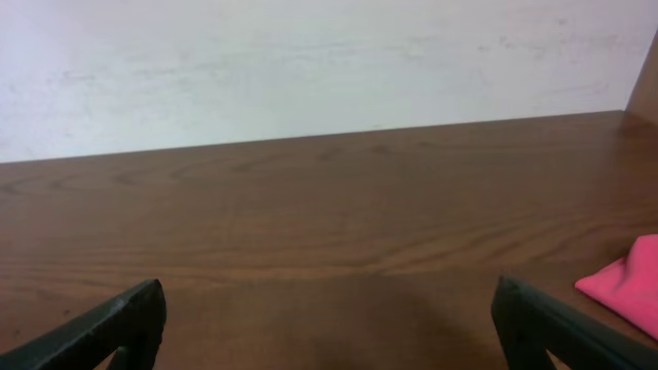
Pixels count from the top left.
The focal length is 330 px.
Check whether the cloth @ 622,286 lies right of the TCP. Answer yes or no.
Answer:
yes
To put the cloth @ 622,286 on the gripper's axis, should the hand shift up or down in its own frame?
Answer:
down
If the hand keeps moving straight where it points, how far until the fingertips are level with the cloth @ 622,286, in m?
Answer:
0.134
